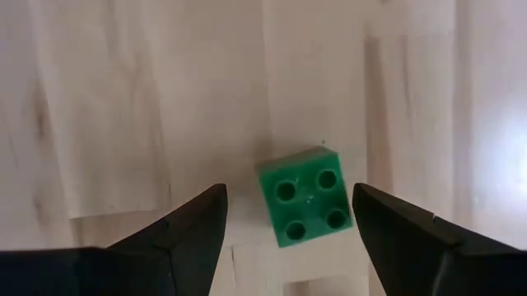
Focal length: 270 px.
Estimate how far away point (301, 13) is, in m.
0.11
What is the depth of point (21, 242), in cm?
11.3
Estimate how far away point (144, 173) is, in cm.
11.6
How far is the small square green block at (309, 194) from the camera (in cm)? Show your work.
Physical size ≈ 3.0 cm
Edges: (268, 206), (344, 185)
Apparent size = √((344 - 268)² + (206 - 185)²) = 79 px
Depth = focal length × physical size / apparent size = 270 × 3.0 / 79 = 10.3 cm
